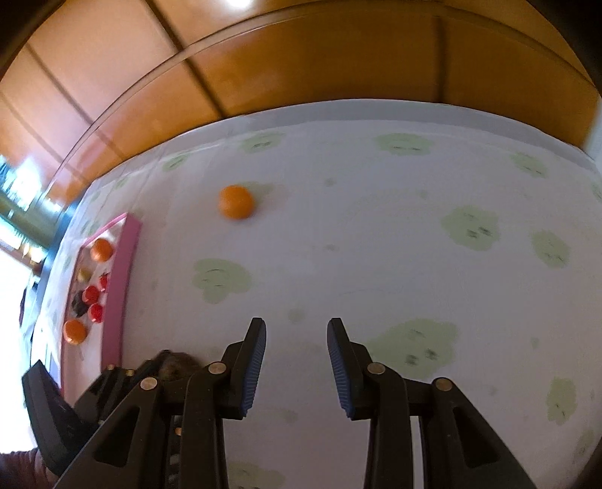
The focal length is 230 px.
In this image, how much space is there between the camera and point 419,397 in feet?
0.209

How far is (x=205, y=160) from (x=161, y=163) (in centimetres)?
13.3

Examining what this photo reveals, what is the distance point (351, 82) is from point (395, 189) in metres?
0.215

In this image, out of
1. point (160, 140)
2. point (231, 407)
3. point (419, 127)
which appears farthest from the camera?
point (160, 140)

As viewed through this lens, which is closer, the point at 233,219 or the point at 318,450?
the point at 318,450

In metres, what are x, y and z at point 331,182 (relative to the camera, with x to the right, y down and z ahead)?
(0.034, -0.078, 0.214)

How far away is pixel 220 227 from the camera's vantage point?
0.758 ft

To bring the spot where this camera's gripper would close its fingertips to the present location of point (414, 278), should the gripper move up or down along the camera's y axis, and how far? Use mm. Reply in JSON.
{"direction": "up", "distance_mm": 25}

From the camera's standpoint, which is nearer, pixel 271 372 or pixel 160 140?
pixel 271 372

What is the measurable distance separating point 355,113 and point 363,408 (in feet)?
1.030

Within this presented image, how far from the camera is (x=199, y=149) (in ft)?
1.039

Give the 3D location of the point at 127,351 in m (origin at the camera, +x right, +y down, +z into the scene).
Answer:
(-0.196, 0.102, 0.201)

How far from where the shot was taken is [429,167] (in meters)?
0.191

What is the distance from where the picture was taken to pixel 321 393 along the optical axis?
0.470 feet

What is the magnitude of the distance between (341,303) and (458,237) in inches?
4.50

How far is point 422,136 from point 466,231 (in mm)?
130

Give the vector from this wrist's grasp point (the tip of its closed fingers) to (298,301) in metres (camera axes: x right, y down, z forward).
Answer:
(0.001, -0.007, 0.047)

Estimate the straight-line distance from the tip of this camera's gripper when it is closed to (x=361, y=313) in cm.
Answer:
5.5

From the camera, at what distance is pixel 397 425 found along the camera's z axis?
0.048m

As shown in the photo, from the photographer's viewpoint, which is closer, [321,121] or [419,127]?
[419,127]

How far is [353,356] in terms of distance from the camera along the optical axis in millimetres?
84

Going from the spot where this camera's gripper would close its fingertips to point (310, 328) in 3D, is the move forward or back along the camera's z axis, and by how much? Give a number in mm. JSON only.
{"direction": "forward", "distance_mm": 36}

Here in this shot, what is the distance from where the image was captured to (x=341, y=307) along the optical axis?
16.6 centimetres

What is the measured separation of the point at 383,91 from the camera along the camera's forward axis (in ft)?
0.854

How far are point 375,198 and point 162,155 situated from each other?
40.6 centimetres

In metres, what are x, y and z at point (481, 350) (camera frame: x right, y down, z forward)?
(0.136, 0.064, 0.120)

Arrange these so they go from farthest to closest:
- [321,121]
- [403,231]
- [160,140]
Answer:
1. [160,140]
2. [321,121]
3. [403,231]
